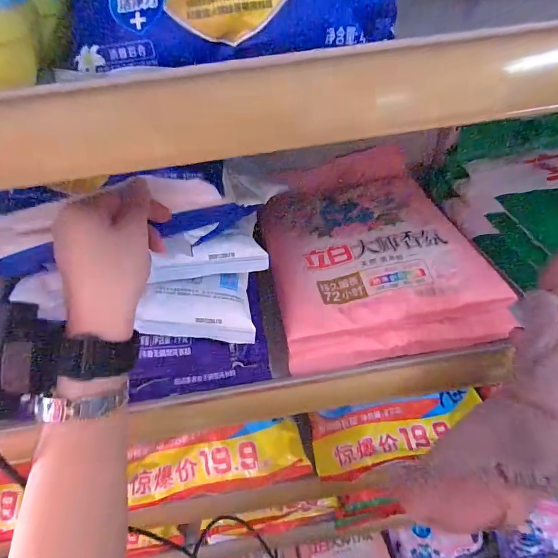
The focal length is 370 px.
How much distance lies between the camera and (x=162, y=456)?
52.7 cm

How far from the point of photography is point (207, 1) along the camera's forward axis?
20.1cm

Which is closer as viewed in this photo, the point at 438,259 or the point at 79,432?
the point at 79,432

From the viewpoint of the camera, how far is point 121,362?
0.800ft

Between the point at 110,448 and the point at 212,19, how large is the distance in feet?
0.92

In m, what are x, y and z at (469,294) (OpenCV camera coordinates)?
(0.207, 0.017, 0.399)

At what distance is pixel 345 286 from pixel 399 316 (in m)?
0.06

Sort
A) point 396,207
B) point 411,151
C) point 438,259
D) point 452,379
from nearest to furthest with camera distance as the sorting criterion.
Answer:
point 452,379
point 438,259
point 396,207
point 411,151

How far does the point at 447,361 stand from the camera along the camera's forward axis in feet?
1.22

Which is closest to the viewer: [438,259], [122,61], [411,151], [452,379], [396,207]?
[122,61]

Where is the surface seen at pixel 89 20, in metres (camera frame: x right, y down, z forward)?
(-0.110, -0.150, 0.213)

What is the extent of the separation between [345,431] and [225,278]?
1.241ft

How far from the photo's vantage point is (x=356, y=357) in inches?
15.04

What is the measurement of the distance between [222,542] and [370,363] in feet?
1.88

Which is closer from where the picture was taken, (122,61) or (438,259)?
(122,61)

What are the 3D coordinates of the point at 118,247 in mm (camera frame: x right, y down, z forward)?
(-107, -21, 246)

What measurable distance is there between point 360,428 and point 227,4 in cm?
57.2

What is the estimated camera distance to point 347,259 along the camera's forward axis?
16.89 inches

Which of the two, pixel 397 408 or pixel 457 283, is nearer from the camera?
pixel 457 283

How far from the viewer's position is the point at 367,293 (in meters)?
0.40

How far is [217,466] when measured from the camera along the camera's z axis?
0.52 meters

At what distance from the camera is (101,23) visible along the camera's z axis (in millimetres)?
213

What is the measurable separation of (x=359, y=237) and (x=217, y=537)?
0.65 m
